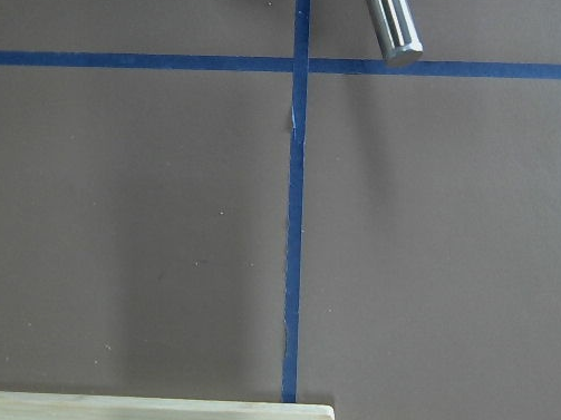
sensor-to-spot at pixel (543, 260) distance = 342 mm
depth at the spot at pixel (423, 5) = 339 mm
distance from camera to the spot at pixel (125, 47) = 359 mm
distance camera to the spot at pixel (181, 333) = 368 mm
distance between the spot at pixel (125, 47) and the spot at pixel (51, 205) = 122 mm
